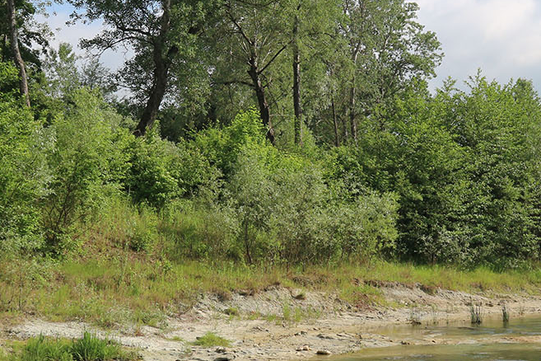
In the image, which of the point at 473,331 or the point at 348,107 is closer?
the point at 473,331

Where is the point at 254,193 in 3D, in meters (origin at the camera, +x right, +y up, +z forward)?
(-0.58, -0.49, 27.51)

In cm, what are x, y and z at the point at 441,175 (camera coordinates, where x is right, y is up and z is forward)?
(899, 25, 3579)

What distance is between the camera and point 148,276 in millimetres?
23971

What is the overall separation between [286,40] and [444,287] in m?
18.3

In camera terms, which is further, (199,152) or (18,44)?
(18,44)

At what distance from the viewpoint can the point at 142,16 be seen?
127ft

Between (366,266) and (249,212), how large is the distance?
6.52 meters

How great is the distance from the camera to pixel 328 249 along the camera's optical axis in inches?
1150

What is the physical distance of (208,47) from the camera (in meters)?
40.0

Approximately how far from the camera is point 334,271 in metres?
28.9

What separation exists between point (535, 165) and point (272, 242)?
19618 mm

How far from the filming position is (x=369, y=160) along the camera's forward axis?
1446 inches

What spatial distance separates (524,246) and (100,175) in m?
24.2

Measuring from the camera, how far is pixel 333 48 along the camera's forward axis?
155 ft

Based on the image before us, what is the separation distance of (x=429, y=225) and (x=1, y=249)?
21653 millimetres

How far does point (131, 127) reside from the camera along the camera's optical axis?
1461 inches

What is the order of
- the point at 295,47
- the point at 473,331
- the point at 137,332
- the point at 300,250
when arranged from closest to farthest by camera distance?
1. the point at 137,332
2. the point at 473,331
3. the point at 300,250
4. the point at 295,47

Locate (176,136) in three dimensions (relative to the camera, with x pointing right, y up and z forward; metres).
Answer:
(-7.43, 3.57, 55.84)

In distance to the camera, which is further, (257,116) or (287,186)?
(257,116)

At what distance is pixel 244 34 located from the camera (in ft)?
133

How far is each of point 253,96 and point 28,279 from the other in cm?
4209

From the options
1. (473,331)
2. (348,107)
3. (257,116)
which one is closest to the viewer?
(473,331)
